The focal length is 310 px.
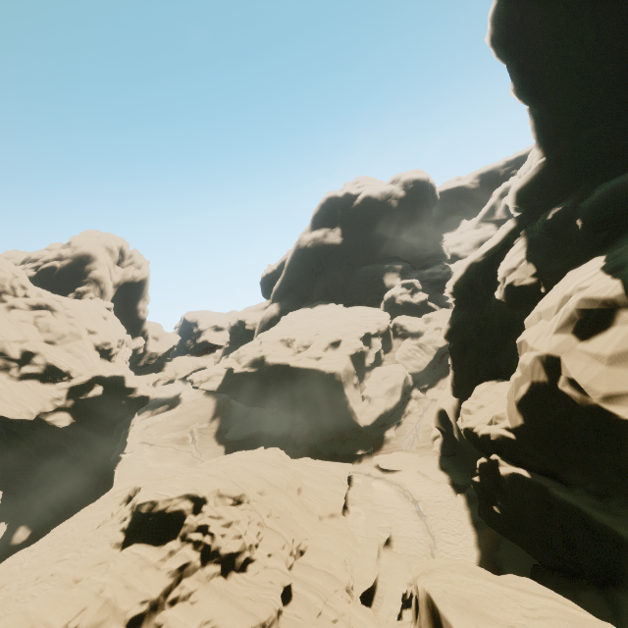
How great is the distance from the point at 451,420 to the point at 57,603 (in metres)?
30.6

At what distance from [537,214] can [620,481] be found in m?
16.6

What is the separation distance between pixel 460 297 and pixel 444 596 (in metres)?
24.0

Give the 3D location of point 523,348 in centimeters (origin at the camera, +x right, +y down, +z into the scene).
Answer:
(1091, 181, 1636)

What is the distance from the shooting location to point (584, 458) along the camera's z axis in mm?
12773

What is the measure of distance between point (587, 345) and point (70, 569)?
24260 millimetres

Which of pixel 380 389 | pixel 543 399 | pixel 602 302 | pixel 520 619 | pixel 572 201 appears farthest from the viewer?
pixel 380 389

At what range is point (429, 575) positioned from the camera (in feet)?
31.4

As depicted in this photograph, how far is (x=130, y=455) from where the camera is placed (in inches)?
2470

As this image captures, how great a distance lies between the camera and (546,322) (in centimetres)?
1521

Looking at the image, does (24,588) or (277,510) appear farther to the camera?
(277,510)

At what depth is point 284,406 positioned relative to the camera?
52250 millimetres

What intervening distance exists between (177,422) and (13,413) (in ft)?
130

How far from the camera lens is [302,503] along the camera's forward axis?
23.8 meters

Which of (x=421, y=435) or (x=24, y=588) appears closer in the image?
(x=24, y=588)

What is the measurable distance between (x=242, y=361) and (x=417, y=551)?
36705 millimetres

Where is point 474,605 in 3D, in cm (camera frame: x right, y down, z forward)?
(426, 775, 834)

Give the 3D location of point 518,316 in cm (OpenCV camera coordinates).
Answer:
(1473, 18, 2261)

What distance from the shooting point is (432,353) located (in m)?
49.2

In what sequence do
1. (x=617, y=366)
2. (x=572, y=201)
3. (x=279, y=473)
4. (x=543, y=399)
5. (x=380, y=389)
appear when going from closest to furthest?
(x=617, y=366)
(x=543, y=399)
(x=572, y=201)
(x=279, y=473)
(x=380, y=389)

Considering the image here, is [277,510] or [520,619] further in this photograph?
[277,510]

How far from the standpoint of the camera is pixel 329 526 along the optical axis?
23328 millimetres

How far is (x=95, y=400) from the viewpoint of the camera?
43.4 m
